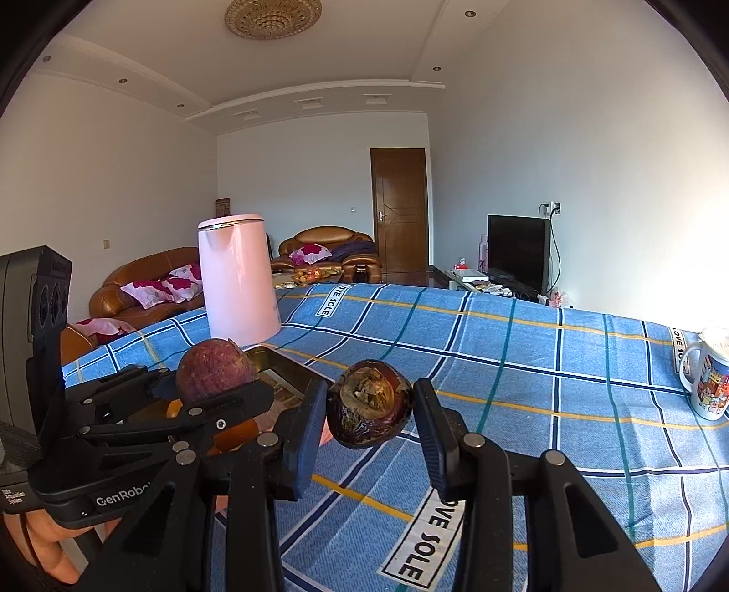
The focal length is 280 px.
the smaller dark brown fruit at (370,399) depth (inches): 4
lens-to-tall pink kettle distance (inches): 17
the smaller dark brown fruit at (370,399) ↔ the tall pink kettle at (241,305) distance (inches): 15
